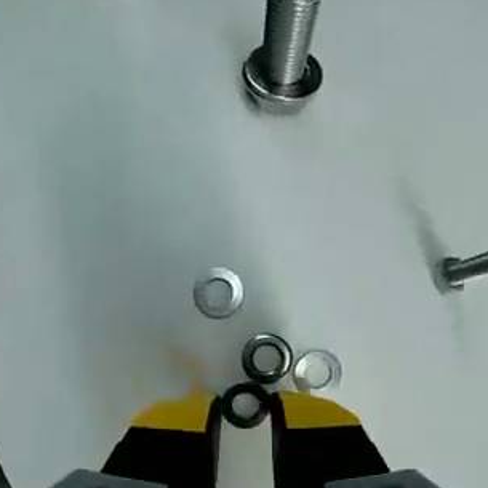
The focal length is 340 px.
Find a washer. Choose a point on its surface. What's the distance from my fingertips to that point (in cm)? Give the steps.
Where the fingertips would meet: at (258, 383), depth ≈ 12.8 cm
Washer: at (263, 341), depth ≈ 12.9 cm
Forward = object depth - fingertip depth = 12.9 - 12.8 = 0.1 cm
Right of the fingertips ≈ 0.2 cm
Down from the fingertips ≈ -1.8 cm
Total distance = √(forward² + right² + down²) = √(0.1² + 0.2² + (-1.8)²) = 1.8 cm
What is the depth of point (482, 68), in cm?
16.4
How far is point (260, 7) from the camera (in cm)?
17.2
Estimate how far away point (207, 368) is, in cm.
12.7
